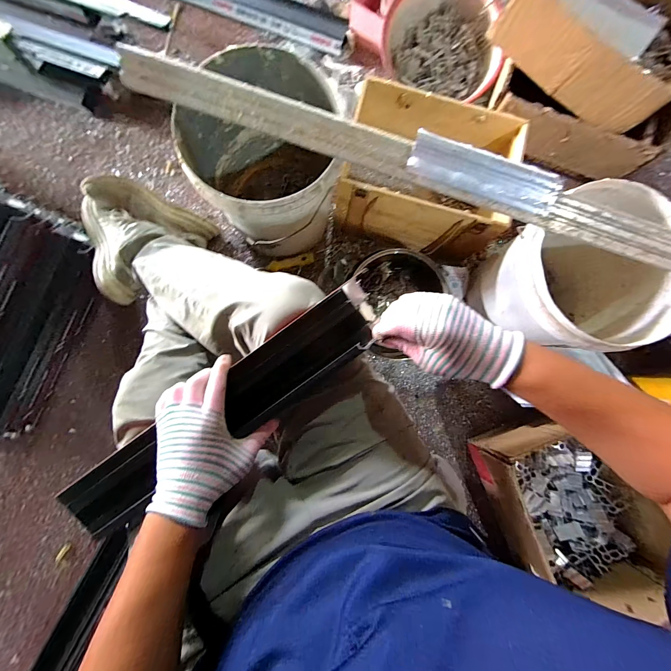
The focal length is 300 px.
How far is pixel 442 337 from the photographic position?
0.980ft

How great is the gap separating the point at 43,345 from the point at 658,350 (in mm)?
1656

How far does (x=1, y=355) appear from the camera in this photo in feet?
2.24

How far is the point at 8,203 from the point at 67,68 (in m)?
0.41

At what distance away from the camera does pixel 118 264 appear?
0.64m

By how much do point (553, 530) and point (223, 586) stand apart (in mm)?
764

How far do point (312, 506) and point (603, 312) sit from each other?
759mm

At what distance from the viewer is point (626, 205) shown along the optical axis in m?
0.57

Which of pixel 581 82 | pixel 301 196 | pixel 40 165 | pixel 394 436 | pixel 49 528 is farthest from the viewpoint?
pixel 40 165

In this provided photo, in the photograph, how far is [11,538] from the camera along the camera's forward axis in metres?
0.77

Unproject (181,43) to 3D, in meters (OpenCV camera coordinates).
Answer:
(-0.448, -0.850, 0.888)

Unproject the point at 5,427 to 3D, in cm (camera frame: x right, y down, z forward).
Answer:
(-75.4, 20.9, 69.5)

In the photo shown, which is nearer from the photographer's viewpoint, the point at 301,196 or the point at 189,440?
the point at 189,440

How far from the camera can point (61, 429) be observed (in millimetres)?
774

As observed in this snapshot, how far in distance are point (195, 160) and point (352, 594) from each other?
0.70 m

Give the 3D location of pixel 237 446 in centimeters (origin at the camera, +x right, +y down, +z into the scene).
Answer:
(-11.6, 13.2, 36.1)

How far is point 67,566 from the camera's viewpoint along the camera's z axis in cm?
74.6

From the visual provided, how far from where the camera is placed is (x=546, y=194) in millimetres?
467

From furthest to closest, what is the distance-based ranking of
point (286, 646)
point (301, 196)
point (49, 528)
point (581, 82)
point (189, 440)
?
point (49, 528) > point (581, 82) > point (301, 196) > point (189, 440) > point (286, 646)

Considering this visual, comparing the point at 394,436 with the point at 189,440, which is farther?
the point at 394,436

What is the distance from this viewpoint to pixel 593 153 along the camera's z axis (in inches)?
29.67

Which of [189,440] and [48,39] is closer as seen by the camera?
[189,440]

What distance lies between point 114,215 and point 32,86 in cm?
52.6
